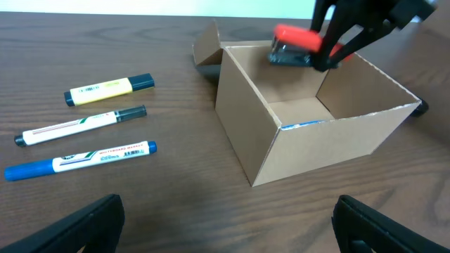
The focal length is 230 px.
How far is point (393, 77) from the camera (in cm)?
50.3
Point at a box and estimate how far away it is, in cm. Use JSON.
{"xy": [277, 126], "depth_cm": 18.6}
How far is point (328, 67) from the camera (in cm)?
26.3
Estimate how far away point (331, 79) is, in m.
0.361
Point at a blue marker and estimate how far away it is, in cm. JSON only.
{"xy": [47, 167], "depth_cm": 22.3}
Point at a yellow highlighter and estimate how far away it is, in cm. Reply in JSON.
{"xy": [83, 95], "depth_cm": 29.8}
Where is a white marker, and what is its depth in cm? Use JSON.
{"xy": [31, 137], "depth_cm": 24.5}
